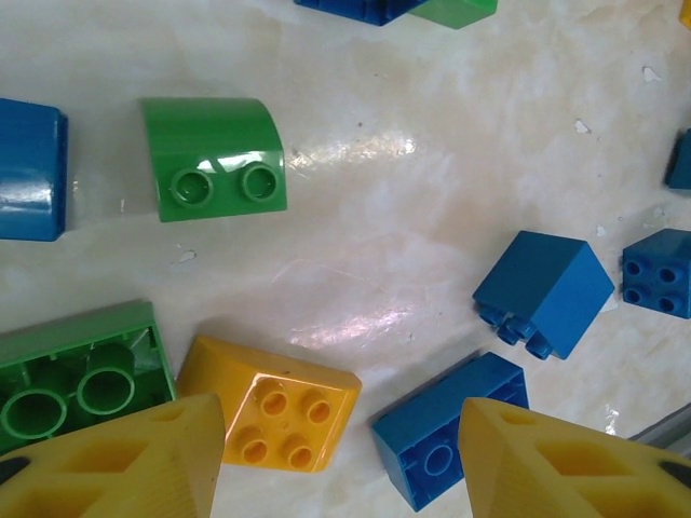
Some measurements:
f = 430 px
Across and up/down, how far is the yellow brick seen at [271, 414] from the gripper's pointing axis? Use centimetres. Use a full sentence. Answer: The in-plane displacement from the gripper axis to the yellow brick seen at [271, 414] amounts to 2.1cm left and 2.5cm down.
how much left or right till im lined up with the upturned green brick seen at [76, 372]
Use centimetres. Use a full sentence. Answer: The left-right offset of the upturned green brick seen at [76, 372] with respect to the end effector is 7.2cm left.
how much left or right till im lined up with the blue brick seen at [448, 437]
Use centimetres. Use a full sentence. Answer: The left-right offset of the blue brick seen at [448, 437] with respect to the end effector is 4.2cm right.
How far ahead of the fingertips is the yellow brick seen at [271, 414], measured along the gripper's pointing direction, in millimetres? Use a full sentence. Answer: Projected onto the approach axis, the distance from the fingertips to the yellow brick seen at [271, 414] comes to 25mm.
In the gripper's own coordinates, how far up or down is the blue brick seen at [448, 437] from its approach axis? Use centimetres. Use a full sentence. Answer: In the gripper's own frame, the vertical correction needed to align with the blue brick seen at [448, 437] is 6.2cm down.
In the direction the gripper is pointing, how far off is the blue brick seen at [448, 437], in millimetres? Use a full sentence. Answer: Along the gripper's pointing direction, the blue brick seen at [448, 437] lies ahead of the fingertips by 50mm.
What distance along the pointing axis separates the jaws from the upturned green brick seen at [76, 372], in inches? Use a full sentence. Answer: Counting only the direction the gripper points, the upturned green brick seen at [76, 372] is ahead of the jaw tips by 0.8in.
